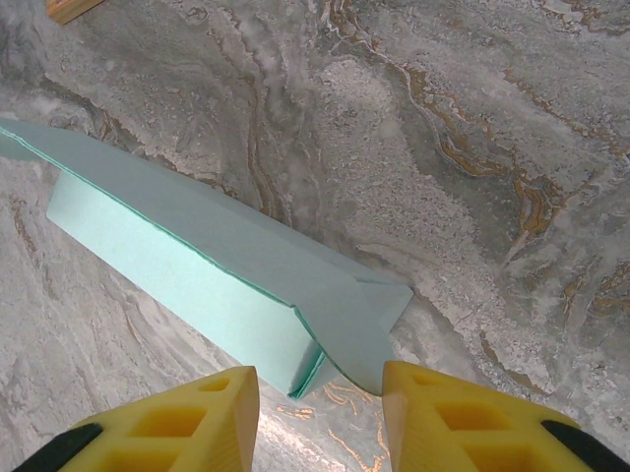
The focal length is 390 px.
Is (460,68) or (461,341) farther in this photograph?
(460,68)

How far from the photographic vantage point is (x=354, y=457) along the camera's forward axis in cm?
20.7

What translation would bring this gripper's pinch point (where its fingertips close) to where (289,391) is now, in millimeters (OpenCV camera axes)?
(-9, 14, 28)

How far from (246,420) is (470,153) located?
0.187m

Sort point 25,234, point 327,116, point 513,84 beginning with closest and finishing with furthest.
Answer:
1. point 513,84
2. point 327,116
3. point 25,234

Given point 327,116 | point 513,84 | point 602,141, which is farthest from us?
point 327,116

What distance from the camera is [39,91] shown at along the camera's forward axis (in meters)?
0.367

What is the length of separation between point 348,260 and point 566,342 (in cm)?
11.5

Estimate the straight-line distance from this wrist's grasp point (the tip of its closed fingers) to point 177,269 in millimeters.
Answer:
74

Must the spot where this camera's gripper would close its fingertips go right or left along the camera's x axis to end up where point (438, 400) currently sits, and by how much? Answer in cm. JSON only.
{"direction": "right", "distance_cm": 2.2}

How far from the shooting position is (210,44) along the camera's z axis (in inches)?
11.75

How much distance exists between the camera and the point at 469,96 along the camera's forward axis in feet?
0.720

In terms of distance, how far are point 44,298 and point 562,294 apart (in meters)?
0.369

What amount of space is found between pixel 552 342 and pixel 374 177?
0.127 m

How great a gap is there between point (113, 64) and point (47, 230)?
0.156 m

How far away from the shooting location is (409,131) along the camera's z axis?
22.8cm

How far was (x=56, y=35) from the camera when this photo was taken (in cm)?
37.4

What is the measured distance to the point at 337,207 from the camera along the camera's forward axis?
23.7 centimetres

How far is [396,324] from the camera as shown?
212 mm

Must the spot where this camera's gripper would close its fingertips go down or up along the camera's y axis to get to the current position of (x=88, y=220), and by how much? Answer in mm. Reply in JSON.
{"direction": "up", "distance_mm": 42}

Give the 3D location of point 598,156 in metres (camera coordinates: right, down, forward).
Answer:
(0.142, -0.040, 0.191)

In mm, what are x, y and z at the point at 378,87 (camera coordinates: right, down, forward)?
(39, -94, 241)

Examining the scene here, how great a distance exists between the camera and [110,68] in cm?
33.7

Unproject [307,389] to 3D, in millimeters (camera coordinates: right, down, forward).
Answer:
(-3, 49, 123)

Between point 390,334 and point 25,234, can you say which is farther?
point 25,234

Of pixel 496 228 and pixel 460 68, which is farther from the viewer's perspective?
pixel 460 68

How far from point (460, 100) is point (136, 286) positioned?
25.3cm
